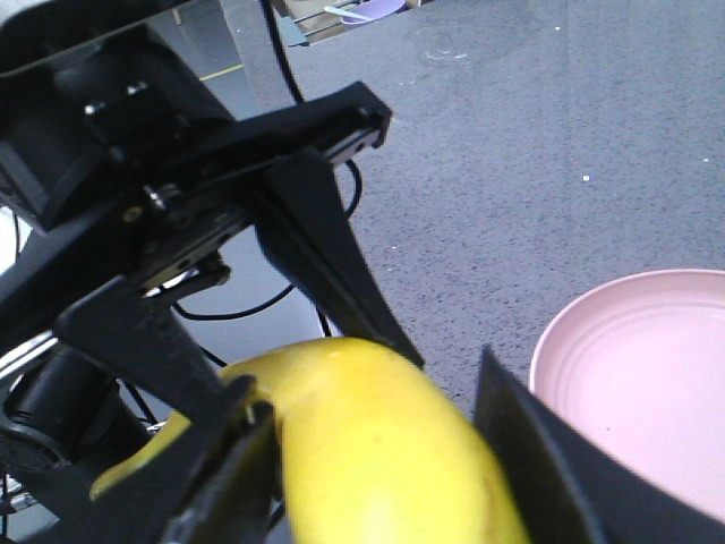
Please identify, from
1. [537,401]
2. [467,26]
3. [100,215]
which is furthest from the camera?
[467,26]

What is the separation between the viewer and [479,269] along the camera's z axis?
18.67 inches

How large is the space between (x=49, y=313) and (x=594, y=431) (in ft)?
1.009

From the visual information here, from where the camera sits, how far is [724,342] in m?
0.364

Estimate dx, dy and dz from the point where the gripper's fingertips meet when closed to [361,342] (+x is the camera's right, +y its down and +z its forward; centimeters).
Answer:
(-0.2, -1.2, 1.5)

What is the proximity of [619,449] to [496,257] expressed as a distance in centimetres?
19.1

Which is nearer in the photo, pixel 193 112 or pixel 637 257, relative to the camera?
pixel 193 112

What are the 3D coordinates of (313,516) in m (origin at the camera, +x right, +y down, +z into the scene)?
(-0.007, 0.038, 0.082)

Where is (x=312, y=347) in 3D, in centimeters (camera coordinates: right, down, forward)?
(-1.1, 2.1, 13.1)

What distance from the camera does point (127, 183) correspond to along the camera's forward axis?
149 millimetres

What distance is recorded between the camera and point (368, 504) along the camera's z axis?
79 millimetres

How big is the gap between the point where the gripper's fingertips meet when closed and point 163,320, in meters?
0.064

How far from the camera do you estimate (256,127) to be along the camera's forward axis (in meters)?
0.165

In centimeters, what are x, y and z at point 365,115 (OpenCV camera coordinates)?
(0.2, -4.8, 18.8)

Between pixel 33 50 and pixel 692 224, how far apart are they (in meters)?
0.473

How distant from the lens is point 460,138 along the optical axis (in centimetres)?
64.5

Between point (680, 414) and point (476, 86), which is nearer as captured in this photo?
point (680, 414)

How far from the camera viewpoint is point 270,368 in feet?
0.426

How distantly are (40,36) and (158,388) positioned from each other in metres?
0.094

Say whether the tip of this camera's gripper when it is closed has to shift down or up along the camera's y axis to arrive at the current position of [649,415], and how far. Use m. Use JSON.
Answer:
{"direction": "down", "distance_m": 0.063}

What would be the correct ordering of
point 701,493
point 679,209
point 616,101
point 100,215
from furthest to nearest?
point 616,101 → point 679,209 → point 701,493 → point 100,215

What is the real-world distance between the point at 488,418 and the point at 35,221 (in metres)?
0.129

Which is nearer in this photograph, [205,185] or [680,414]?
[205,185]

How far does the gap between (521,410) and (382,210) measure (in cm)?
48.7

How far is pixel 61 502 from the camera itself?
0.473 meters

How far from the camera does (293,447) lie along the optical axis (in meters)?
0.098

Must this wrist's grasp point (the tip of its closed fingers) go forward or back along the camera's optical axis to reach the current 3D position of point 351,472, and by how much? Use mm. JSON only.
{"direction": "back", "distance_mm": 32}
